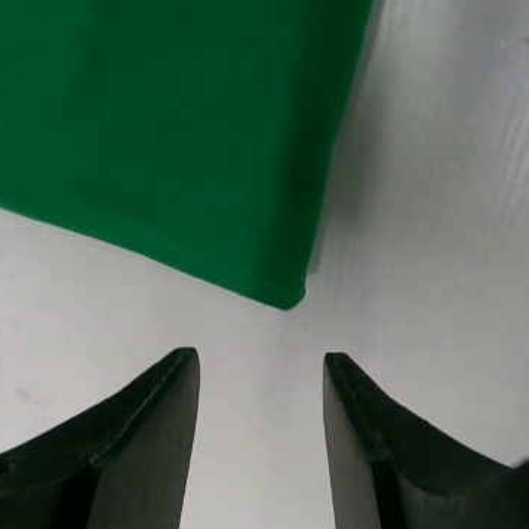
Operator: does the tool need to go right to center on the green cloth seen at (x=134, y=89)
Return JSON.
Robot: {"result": false}
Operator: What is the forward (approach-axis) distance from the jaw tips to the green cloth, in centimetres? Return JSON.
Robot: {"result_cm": 7.9}
